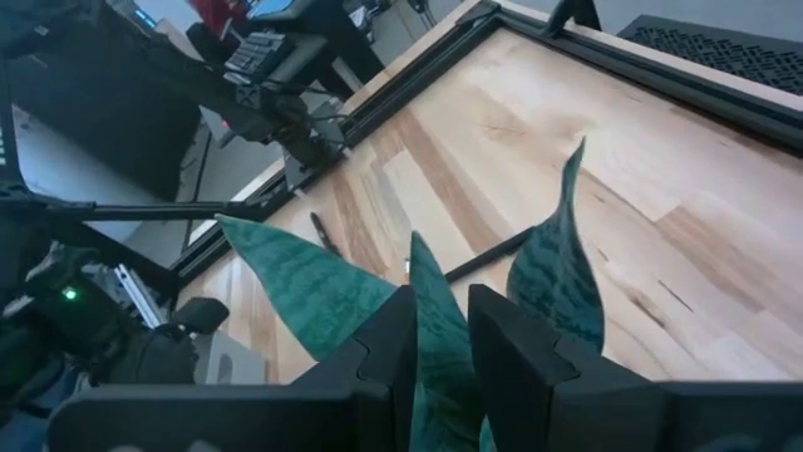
Relative to the jaws, the side-to-side position of the black frame rail at <757, 117> is 255 mm to the right.
Right now, the leaf at <328, 294> is 69 mm from the gripper tips.
The photo places the black frame rail at <757, 117> at a depth of 302 mm.
